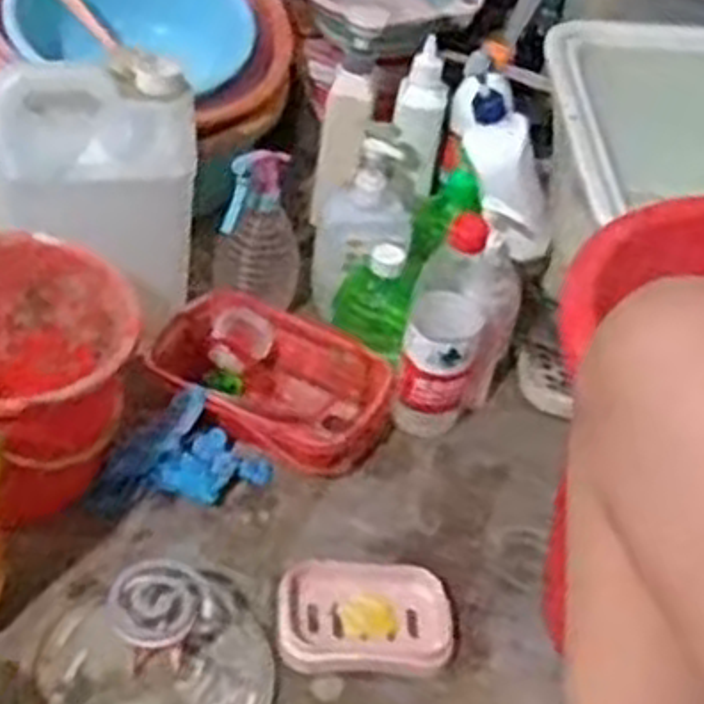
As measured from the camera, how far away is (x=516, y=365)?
116.5cm

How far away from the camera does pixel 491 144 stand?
108.8 centimetres

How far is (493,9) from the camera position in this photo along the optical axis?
63.58 inches

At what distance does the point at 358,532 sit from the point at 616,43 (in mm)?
587

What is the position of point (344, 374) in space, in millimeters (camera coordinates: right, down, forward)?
(-8, 20, 1092)

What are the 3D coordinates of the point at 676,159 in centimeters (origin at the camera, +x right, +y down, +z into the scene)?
(35.7, -21.3, 131.6)

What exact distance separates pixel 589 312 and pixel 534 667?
0.28 metres

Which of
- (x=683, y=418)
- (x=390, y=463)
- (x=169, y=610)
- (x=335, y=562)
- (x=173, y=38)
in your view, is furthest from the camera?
(x=173, y=38)

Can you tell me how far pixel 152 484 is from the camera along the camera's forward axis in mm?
984

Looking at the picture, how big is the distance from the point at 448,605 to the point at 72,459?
30.7 cm

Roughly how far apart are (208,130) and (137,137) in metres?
0.19

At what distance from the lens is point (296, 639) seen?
88.8 cm

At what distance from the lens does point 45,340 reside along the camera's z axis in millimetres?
1021

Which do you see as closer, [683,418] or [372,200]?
[683,418]

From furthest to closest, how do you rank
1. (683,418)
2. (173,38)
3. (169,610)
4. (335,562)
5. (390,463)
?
(173,38) → (390,463) → (335,562) → (169,610) → (683,418)

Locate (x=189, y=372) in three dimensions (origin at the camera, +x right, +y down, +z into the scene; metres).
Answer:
(-0.150, 0.019, 1.090)

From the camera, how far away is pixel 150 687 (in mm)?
851

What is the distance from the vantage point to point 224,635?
0.89 meters

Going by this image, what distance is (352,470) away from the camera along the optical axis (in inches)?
41.07

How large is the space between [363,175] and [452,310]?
16.7 cm

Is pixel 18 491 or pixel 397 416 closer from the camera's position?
pixel 18 491

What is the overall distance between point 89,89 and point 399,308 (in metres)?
0.35

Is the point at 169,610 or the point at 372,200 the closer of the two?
the point at 169,610
